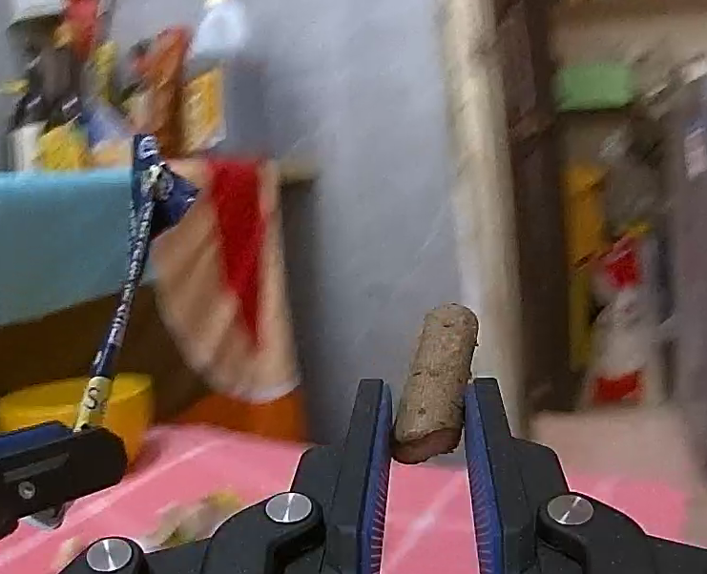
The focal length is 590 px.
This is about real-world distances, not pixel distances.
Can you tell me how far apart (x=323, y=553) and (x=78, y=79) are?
0.919 m

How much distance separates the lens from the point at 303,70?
0.816m

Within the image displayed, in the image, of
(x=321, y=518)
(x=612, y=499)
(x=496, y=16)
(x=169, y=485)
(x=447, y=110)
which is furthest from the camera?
(x=496, y=16)

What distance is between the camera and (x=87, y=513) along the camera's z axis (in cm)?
37.5

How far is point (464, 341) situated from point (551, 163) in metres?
1.468

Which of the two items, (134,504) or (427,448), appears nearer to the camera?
(427,448)

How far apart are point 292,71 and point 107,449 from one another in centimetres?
75.5

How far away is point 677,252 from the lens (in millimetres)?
1291

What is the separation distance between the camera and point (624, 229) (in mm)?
1597

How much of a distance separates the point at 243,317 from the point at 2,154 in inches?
23.14

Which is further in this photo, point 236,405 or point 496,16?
point 496,16

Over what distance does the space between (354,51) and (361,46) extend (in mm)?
12

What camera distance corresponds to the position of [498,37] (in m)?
0.782

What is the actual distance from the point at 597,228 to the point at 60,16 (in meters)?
1.456

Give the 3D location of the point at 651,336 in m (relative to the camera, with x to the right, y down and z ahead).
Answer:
(0.838, 0.151, 1.512)

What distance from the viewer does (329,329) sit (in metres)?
0.881

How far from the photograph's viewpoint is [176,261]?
60.0 cm

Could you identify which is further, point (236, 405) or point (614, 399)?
point (614, 399)

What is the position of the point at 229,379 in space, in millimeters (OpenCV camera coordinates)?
(-147, 109, 677)

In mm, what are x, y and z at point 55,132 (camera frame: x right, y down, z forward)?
(-451, -220, 776)

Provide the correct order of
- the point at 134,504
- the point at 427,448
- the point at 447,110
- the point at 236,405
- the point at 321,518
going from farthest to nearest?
1. the point at 447,110
2. the point at 236,405
3. the point at 134,504
4. the point at 427,448
5. the point at 321,518

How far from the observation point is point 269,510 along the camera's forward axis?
3.21 inches

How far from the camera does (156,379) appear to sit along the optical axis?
0.598 meters
